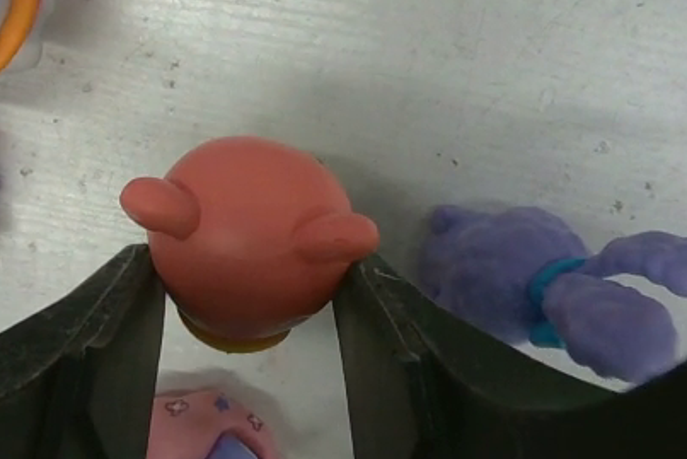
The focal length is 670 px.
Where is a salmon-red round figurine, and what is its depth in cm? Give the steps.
Position in the image: (254, 231)
Edge pixels: (164, 283), (343, 187)
Size in pixels = sqrt((343 - 164)**2 + (283 - 187)**2) = 203 px
True size ~ 3.7 cm
Distance = focal length * true size / size in pixels = 670 * 3.7 / 203 = 12.2 cm
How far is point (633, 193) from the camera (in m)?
0.19
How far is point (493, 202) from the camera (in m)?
0.19
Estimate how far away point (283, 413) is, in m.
0.20
